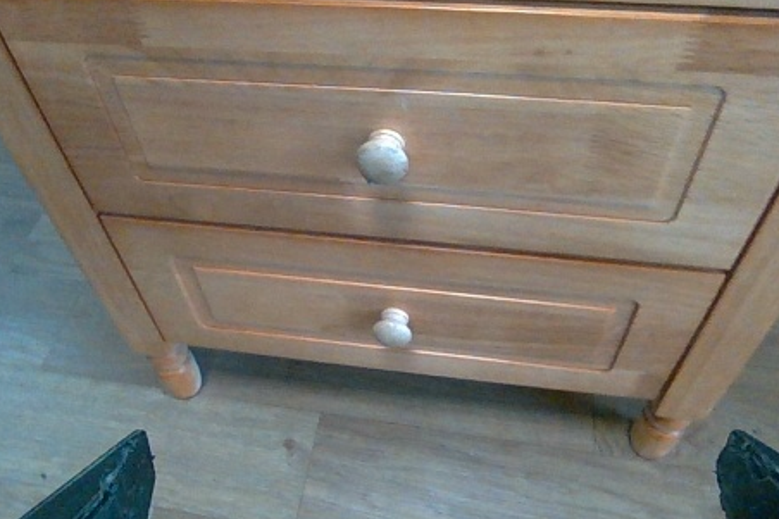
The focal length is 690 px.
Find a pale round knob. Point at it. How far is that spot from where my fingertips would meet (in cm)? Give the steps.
Where the fingertips would meet: at (422, 449), depth ≈ 10.0 cm
Pale round knob: at (385, 161), depth ≈ 31.7 cm
Forward = object depth - fingertip depth = 31.7 - 10.0 = 21.7 cm
Right of the fingertips ≈ 0.0 cm
Down from the fingertips ≈ -8.4 cm
Straight-line distance = sqrt(forward^2 + right^2 + down^2) = sqrt(21.7^2 + 0.0^2 + (-8.4)^2) = 23.3 cm
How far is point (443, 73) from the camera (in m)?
0.296
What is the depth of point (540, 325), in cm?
42.7
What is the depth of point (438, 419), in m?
0.591
